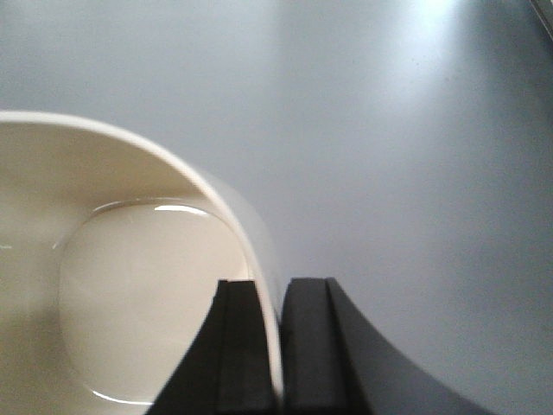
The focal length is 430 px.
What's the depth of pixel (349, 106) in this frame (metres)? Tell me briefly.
Along the camera's viewing axis, pixel (349, 106) is 1.58 metres out.
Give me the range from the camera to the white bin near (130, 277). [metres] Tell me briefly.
In camera coordinates, the white bin near (130, 277) has a depth of 0.17 metres.
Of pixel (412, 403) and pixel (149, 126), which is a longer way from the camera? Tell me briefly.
Comparing pixel (412, 403) with pixel (149, 126), the object at greater depth is pixel (149, 126).
